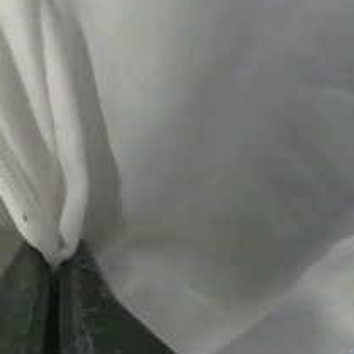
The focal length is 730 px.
The straight-line distance between the pillowcase at pixel (x=285, y=6) and the spot at pixel (x=46, y=131) is 5.9 cm.
Relative to the camera, the spot at pixel (x=214, y=254) sits at a depth of 17.0 cm.
The spot at pixel (x=204, y=60) is at a depth of 15.3 cm.
The camera is separated from the pillowcase at pixel (x=285, y=6) by 15.9 cm.
In this photo, of the spot at pixel (x=188, y=136) and the spot at pixel (x=46, y=131), the one closer to the camera is the spot at pixel (x=46, y=131).
Going straight from the spot at pixel (x=158, y=48) to the spot at pixel (x=114, y=315) covers 6.5 cm.
